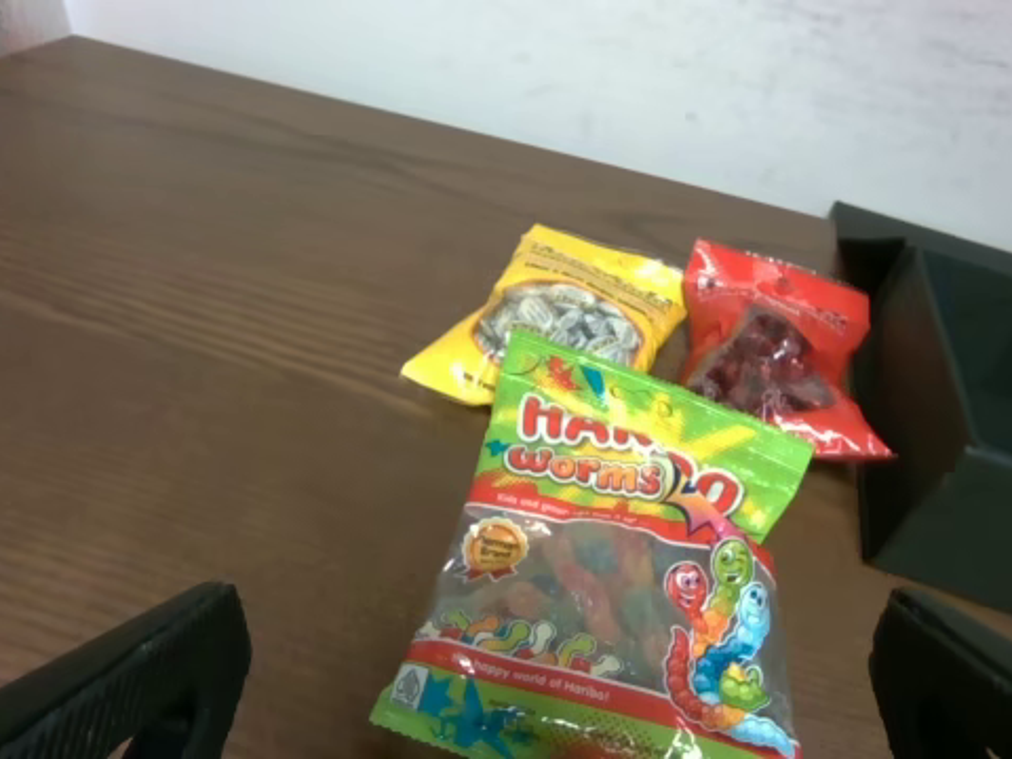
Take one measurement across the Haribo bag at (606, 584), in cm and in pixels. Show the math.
Real size ≈ 12.9 cm
Edge pixels: (458, 529), (780, 650)
Apparent size = √((780 - 458)² + (650 - 529)²) = 344 px
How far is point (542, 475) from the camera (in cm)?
28.7
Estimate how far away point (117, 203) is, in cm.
42.2
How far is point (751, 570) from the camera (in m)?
0.26
